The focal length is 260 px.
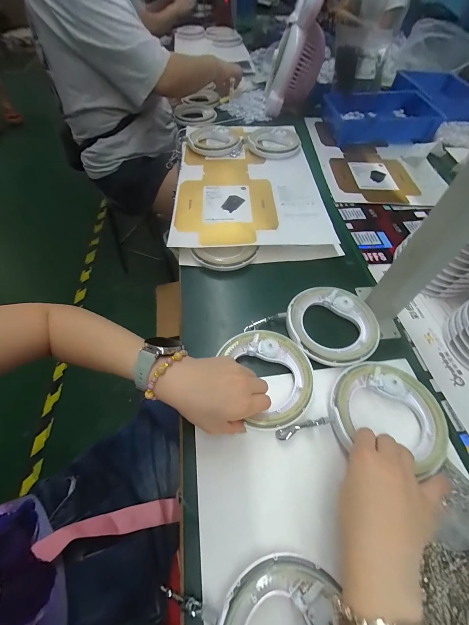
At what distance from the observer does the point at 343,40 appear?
81.6cm

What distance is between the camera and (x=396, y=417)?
32.6 centimetres

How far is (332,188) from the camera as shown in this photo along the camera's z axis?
0.632 metres

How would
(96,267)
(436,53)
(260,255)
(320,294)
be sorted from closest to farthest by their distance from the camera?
(320,294) → (260,255) → (436,53) → (96,267)

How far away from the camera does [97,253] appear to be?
1575 mm

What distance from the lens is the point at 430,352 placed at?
0.397m

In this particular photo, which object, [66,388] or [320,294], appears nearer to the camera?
[320,294]

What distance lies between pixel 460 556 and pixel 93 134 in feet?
3.987

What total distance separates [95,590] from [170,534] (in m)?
0.115

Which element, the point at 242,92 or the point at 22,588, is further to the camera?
the point at 242,92

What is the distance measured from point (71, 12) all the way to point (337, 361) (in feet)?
3.118

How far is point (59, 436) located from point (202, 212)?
1016mm

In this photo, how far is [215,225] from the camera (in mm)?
504

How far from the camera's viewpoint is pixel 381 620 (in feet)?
0.544

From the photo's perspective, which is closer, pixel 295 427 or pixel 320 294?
pixel 295 427

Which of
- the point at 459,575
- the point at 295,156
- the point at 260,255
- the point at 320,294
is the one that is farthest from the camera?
the point at 295,156

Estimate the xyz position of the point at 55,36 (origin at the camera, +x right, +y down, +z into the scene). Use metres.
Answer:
(-0.467, -0.723, 0.683)

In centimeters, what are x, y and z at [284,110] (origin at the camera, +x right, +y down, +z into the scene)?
(17.3, -70.0, 90.4)

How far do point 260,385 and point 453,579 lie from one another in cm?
23.8

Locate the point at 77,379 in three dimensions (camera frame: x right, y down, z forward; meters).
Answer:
(-0.669, 0.286, 1.109)

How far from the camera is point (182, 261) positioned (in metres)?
0.467

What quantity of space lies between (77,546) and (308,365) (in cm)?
35.0

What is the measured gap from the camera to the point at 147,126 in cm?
83.8
